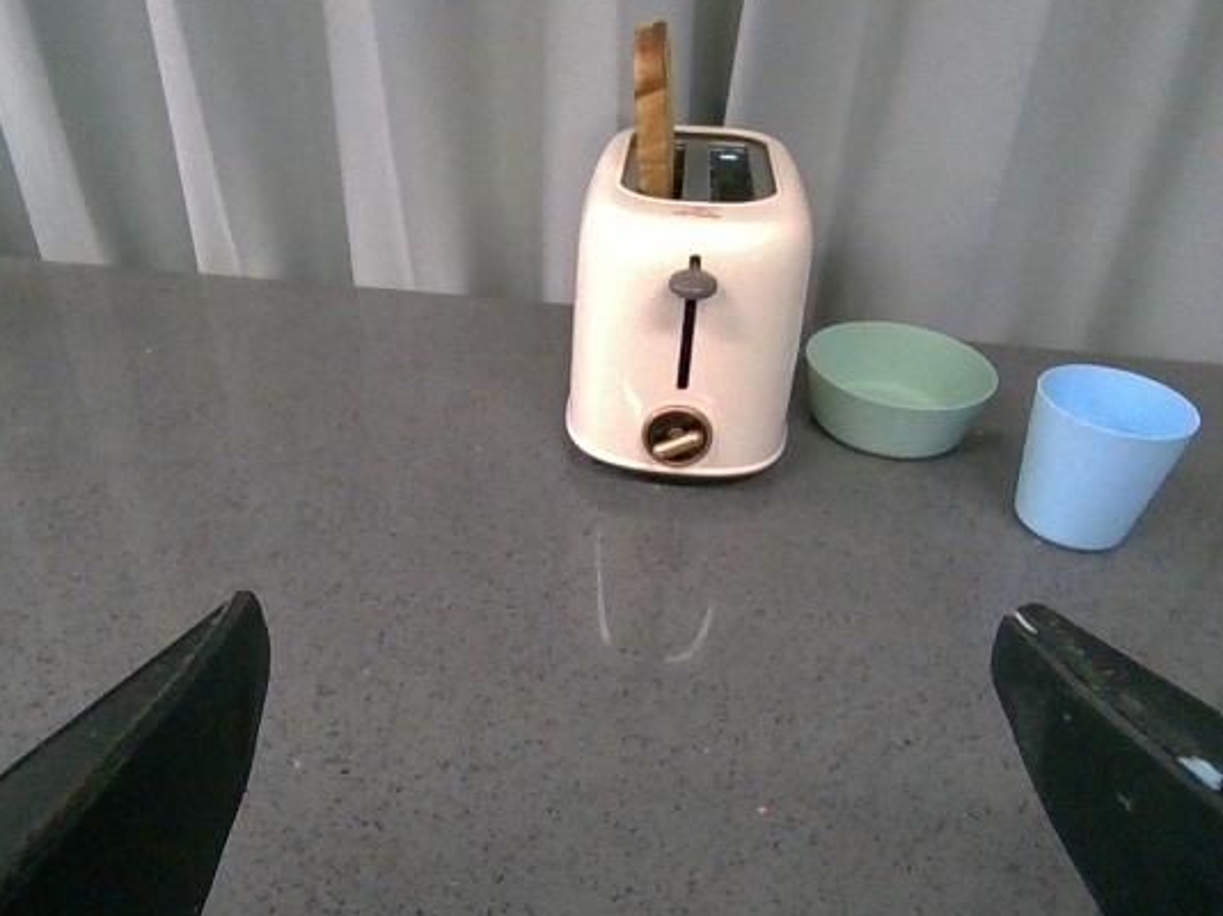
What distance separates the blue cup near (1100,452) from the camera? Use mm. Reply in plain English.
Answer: Seen from the camera, the blue cup near (1100,452) lies at a depth of 465mm.
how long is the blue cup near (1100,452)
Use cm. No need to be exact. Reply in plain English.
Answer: The true length of the blue cup near (1100,452), not its pixel size, is 11cm.
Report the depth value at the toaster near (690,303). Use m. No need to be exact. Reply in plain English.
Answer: The toaster near (690,303) sits 0.47m from the camera.
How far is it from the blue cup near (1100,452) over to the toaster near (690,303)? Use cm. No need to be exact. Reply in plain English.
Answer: A straight line from the blue cup near (1100,452) to the toaster near (690,303) would be 22cm long.
